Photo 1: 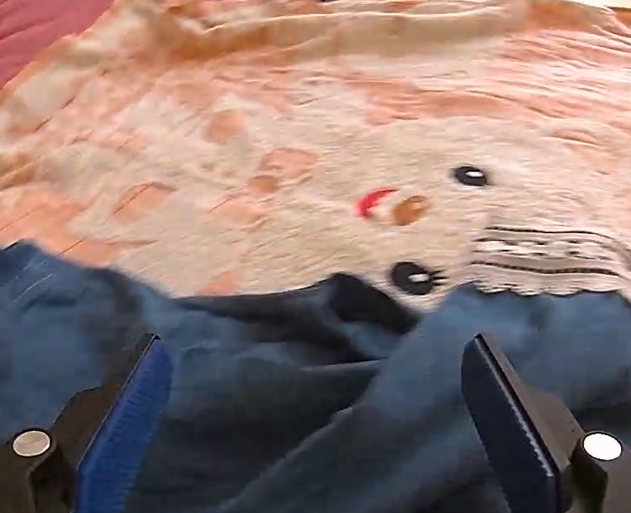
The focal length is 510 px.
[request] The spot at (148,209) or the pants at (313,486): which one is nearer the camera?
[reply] the pants at (313,486)
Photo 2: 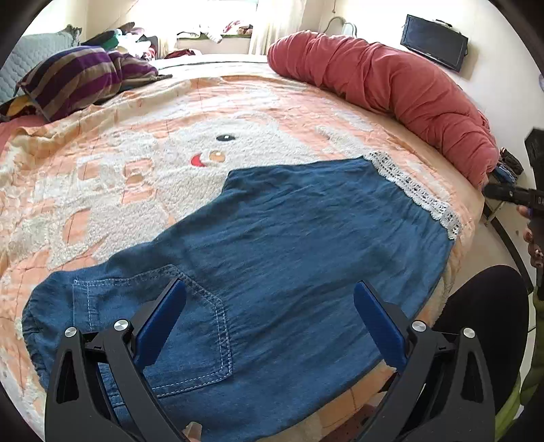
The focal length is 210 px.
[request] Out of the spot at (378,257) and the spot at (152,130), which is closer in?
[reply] the spot at (378,257)
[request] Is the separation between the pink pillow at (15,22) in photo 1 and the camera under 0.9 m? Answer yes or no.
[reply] yes
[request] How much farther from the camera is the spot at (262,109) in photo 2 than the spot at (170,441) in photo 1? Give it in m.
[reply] 0.232 m
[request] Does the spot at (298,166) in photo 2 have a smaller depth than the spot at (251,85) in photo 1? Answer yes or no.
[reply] yes
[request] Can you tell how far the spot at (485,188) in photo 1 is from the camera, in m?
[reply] 0.351 m
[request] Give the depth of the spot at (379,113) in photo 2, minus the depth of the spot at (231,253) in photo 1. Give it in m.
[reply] 0.288 m
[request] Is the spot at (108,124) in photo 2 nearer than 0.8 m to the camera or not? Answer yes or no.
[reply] yes
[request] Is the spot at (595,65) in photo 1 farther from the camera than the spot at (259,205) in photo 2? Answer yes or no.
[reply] yes
